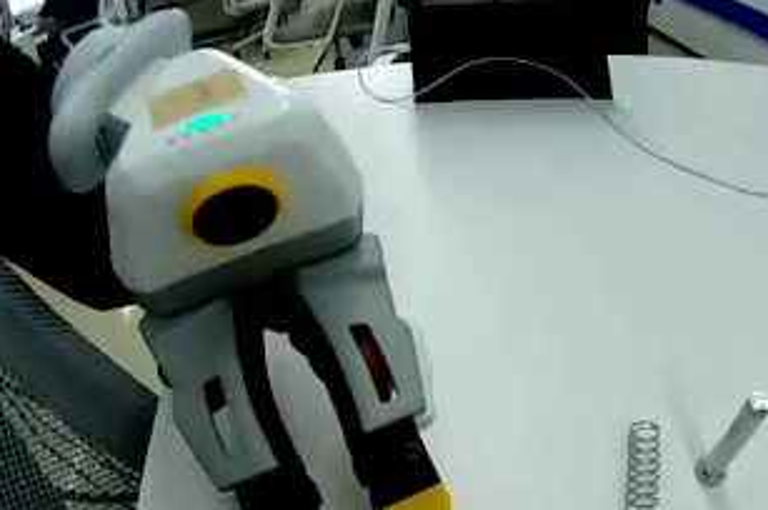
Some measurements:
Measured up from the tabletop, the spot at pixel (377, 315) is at 102 millimeters.
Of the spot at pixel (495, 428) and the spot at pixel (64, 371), the spot at pixel (64, 371) is higher.
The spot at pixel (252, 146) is 169 millimeters above the tabletop.
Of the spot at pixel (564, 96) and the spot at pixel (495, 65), the spot at pixel (564, 96) is lower.
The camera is 219 millimeters above the tabletop.
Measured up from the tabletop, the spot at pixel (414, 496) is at 74 millimeters.
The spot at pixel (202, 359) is 104 millimeters above the tabletop.
